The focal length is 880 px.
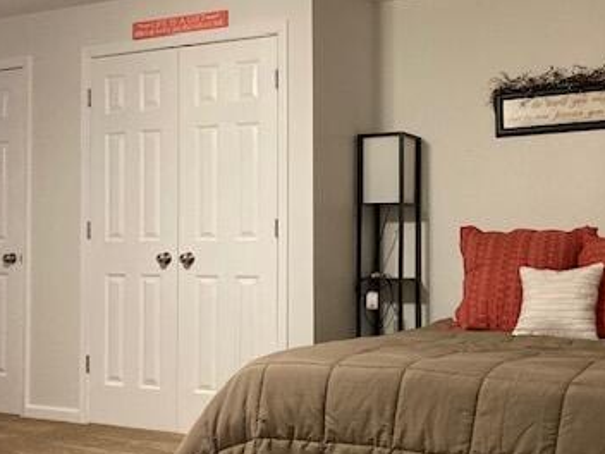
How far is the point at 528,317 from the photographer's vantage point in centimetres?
368

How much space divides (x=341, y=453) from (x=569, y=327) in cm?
138

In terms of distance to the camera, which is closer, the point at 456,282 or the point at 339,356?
the point at 339,356

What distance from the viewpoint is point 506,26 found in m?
4.70

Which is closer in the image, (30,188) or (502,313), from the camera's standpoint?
(502,313)

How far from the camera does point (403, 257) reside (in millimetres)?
4852

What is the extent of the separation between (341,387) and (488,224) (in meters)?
2.26

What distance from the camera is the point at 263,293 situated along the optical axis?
178 inches

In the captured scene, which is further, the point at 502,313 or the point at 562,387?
the point at 502,313

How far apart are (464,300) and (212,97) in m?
1.74

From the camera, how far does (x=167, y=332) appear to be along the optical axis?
482 cm

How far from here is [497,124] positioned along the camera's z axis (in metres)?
4.70

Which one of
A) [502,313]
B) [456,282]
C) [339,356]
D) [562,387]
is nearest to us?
[562,387]

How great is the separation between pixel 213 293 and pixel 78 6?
1913 millimetres

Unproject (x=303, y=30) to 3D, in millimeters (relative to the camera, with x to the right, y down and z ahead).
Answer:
(5, -987, 4454)

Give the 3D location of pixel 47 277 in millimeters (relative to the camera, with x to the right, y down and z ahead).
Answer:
(-1521, 303, 5276)

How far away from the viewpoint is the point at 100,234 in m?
5.10

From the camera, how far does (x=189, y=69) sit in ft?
15.7

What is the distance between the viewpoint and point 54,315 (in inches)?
206

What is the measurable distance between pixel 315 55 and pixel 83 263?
184 centimetres

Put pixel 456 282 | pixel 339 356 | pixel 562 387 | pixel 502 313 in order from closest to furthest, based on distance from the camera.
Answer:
pixel 562 387 → pixel 339 356 → pixel 502 313 → pixel 456 282

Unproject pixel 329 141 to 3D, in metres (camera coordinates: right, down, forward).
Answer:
(0.14, -0.44, 4.55)

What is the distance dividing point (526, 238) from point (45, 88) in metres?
2.98
